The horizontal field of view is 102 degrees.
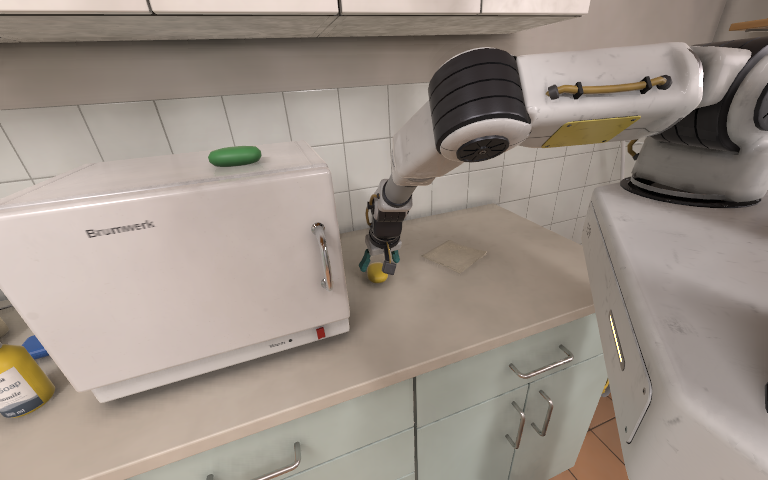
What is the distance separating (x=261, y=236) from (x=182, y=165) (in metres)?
0.209

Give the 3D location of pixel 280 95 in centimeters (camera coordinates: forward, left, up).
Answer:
(83.1, 27.7, 38.6)

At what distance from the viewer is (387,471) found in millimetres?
687

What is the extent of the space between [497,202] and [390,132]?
0.537 m

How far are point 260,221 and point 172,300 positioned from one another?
0.170m

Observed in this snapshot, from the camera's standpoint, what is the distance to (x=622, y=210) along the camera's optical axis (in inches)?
13.35

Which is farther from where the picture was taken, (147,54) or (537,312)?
(147,54)

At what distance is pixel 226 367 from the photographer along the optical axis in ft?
1.848

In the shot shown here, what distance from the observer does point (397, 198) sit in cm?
51.0

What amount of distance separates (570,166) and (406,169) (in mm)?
1195

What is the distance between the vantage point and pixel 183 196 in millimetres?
397

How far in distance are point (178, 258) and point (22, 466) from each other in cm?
36.0

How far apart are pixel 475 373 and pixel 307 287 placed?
400 mm

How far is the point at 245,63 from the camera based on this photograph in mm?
778

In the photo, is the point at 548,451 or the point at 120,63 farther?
the point at 548,451

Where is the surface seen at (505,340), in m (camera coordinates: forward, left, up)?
(0.603, -0.236, -0.195)

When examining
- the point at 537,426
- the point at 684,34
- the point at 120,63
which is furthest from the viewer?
the point at 684,34

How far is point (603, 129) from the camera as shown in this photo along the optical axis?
0.308 metres

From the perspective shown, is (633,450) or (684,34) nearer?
(633,450)

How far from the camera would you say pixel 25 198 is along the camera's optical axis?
1.275ft

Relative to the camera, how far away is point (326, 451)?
0.587m

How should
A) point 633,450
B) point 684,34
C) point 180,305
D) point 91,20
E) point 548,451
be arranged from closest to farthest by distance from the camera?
point 633,450 < point 180,305 < point 91,20 < point 548,451 < point 684,34

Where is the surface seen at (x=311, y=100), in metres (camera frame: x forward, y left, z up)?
(0.861, 0.201, 0.386)
